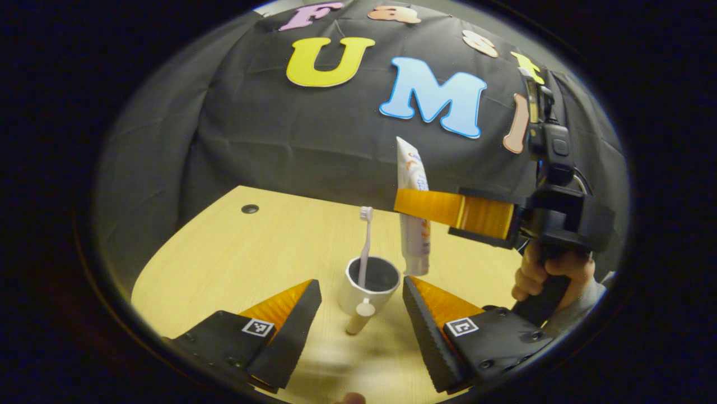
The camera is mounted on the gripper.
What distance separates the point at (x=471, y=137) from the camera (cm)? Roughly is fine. I'd say 53cm.
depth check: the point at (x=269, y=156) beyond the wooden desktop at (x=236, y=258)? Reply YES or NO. YES
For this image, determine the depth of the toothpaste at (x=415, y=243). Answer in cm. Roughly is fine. It's 18cm away.
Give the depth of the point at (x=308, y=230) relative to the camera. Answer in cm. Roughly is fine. It's 47cm away.
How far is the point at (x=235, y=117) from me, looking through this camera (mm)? I'd estimate 516mm.
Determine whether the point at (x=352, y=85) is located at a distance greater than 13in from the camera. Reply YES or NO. YES
